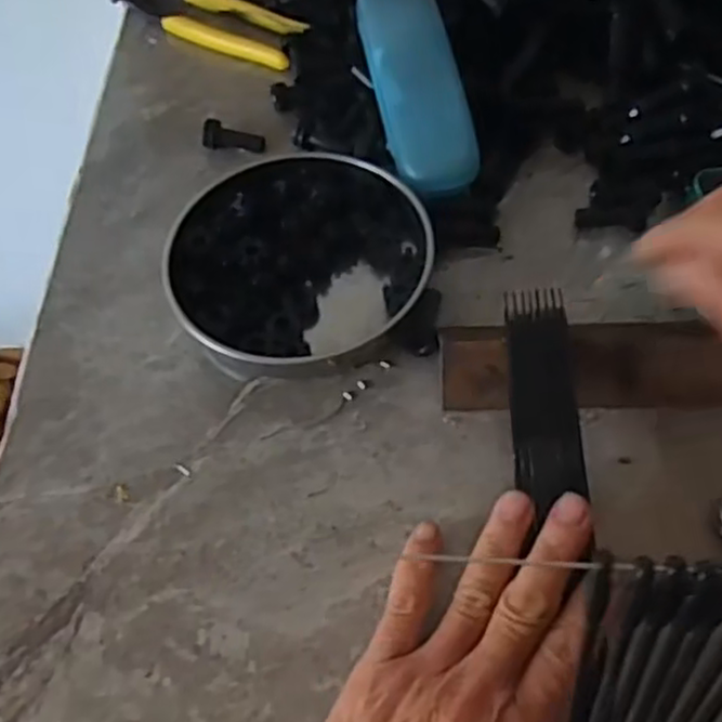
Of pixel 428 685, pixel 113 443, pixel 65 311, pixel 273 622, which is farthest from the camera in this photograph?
pixel 65 311

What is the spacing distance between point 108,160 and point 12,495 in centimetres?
23.2

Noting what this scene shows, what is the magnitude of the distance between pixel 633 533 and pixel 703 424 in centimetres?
6.6

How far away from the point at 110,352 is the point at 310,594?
0.565 ft

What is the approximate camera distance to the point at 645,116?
46.1 cm

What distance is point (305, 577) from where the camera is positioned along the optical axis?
1.096ft

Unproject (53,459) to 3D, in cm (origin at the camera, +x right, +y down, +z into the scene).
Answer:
(-15.1, 4.8, 37.6)

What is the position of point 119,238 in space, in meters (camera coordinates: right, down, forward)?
(-0.143, -0.073, 0.450)

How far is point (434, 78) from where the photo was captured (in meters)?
0.441

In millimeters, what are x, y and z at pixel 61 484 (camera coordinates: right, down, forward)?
(-144, 59, 368)

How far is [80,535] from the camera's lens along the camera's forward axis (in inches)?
13.88

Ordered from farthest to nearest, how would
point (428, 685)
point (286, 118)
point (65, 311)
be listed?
1. point (286, 118)
2. point (65, 311)
3. point (428, 685)

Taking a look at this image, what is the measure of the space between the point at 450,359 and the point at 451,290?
6.6 centimetres

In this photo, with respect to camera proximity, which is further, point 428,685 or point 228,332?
point 228,332

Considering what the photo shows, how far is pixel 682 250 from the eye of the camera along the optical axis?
32.3 cm

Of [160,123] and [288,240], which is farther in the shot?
[160,123]

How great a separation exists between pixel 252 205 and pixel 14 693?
0.259 metres

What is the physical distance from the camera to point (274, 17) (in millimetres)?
547

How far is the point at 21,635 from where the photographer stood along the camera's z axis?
0.329 meters

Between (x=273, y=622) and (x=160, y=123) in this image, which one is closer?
(x=273, y=622)

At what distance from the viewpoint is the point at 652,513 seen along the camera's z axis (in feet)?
1.150

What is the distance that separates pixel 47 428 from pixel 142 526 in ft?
0.254

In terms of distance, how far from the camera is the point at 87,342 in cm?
41.1
